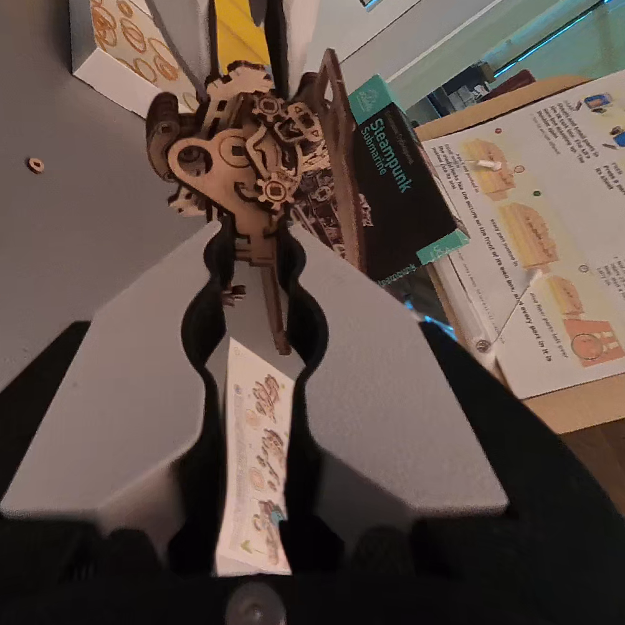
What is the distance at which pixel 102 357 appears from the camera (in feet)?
0.278

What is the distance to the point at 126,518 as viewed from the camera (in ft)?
0.214

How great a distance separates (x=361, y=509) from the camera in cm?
7.2

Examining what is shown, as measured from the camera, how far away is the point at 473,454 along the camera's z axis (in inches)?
2.96

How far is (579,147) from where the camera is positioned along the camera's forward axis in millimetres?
509

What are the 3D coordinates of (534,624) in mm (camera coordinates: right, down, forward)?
(21, 30, 55)

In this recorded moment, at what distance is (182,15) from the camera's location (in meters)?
0.135

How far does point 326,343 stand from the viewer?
0.302 feet

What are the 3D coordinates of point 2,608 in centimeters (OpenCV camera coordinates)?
(-3.4, 3.2, 5.4)

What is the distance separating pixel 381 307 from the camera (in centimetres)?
10.1

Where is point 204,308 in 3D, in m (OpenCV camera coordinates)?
(-0.023, -0.002, 0.100)

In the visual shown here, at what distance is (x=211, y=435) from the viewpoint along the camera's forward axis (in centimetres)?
7.5
